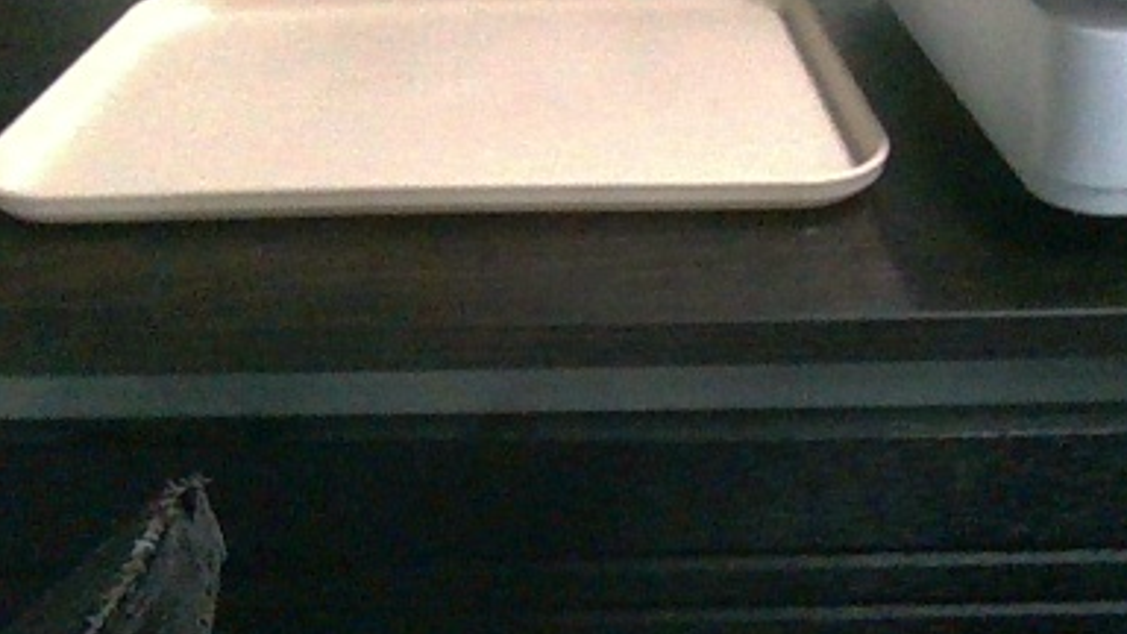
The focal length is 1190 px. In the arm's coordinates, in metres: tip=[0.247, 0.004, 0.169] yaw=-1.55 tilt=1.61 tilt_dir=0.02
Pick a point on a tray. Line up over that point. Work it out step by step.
Tray: at (518, 89)
Going straight down, the gripper lands: below the image
Gap right in the image ≈ -0.037 m
Gap up in the image ≈ 0.370 m
Image right, in the arm's axes = (cos(yaw), sin(yaw)) = (cos(-1.55), sin(-1.55)) = (0.021, -1.000)
Image up, in the arm's axes = (-sin(yaw), cos(yaw)) = (1.000, 0.021)
Move = gap right × image right + gap up × image up = -0.037 × (0.021, -1.000) + 0.370 × (1.000, 0.021) = (0.369, 0.045) m
Goal = tip + move = (0.247, 0.004) + (0.369, 0.045) = (0.616, 0.049) m
Length of the move = √(0.369² + 0.045²) = 0.372 m
Already lined up (within 0.02 m)? 0.372 ≥ 0.02, so no
